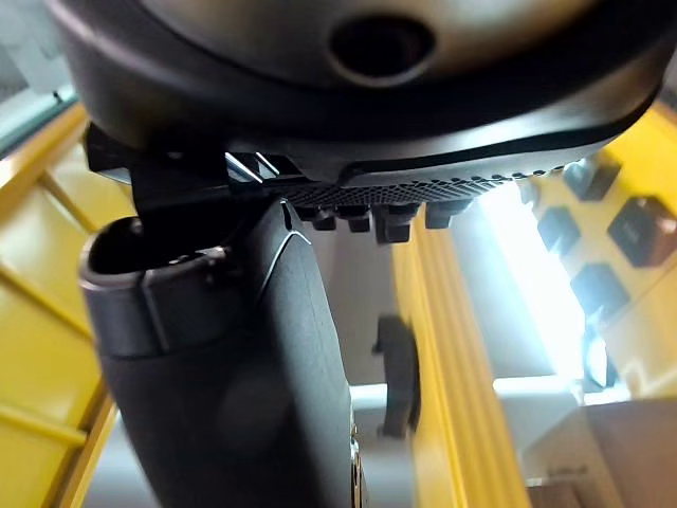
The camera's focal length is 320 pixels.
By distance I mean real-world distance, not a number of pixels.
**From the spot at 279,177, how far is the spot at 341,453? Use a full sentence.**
The direct distance between the spot at 279,177 and the spot at 341,453 works out to 79 mm.

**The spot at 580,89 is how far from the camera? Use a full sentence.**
The camera depth at the spot at 580,89 is 46 mm.

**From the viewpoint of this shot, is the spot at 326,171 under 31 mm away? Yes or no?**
No

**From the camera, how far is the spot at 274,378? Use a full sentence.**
From where the picture was taken, the spot at 274,378 is about 62 mm away.

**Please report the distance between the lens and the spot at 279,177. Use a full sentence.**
From the viewpoint of this photo, the spot at 279,177 is 75 mm away.

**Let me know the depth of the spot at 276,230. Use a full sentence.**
From where the picture was taken, the spot at 276,230 is about 70 mm away.

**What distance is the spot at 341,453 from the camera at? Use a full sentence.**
The z-distance from the camera to the spot at 341,453 is 92 mm.

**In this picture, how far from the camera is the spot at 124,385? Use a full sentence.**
The camera is separated from the spot at 124,385 by 56 mm.

